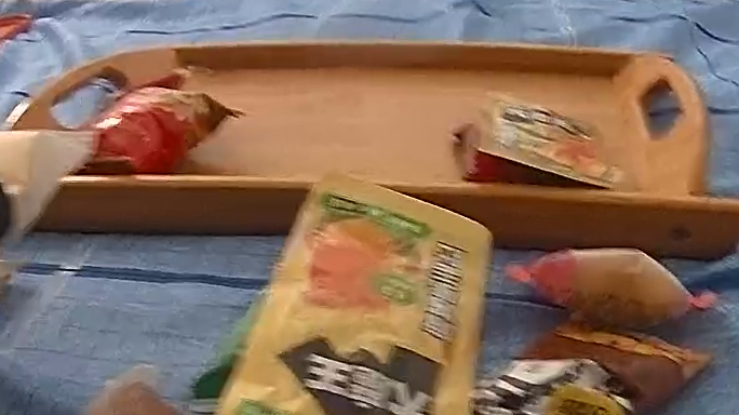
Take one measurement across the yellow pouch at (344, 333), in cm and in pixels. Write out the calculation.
Physical size ≈ 6.5 cm
Endpoints: (261, 304), (473, 378)
Apparent size = √((473 - 261)² + (378 - 304)²) = 225 px
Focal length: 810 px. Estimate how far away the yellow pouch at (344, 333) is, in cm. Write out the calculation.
Distance = focal length × physical size / apparent size = 810 × 6.5 / 225 = 23.4 cm
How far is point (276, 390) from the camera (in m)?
0.206
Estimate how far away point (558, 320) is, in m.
0.271
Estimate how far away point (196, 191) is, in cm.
32.0
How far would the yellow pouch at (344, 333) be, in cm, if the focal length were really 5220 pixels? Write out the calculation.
Distance = focal length × physical size / apparent size = 5220 × 6.5 / 225 = 150.8 cm
